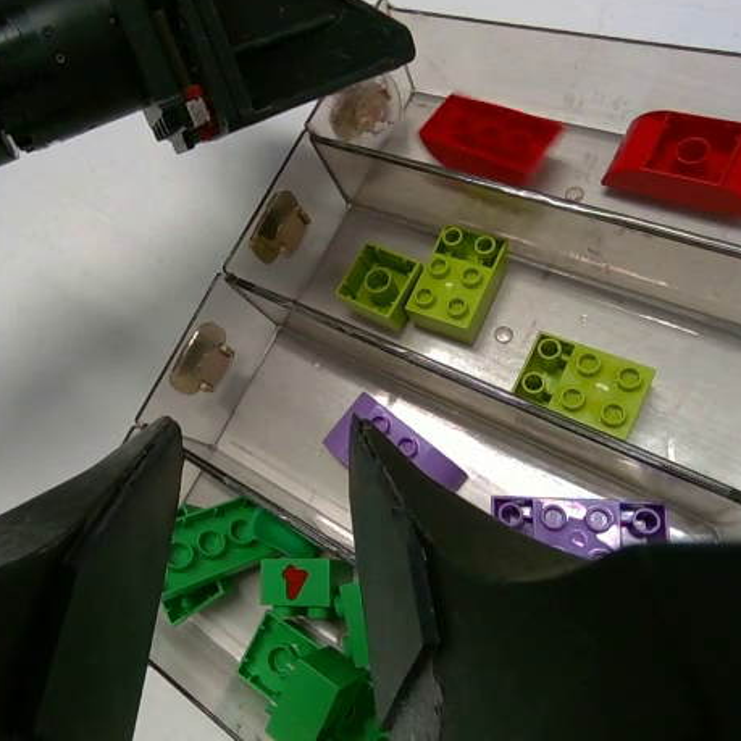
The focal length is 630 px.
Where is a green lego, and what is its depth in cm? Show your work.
Position in the image: (593, 386)
Endpoints: (528, 360), (642, 405)
Apparent size = √((642 - 528)² + (405 - 360)²) = 123 px
True size ≈ 4.8 cm
Depth = focal length × true size / apparent size = 630 × 4.8 / 123 = 24.6 cm
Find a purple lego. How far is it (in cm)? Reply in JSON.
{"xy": [334, 441], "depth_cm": 30.1}
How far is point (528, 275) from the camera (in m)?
0.30
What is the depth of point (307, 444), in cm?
32.0
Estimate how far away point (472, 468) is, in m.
0.28
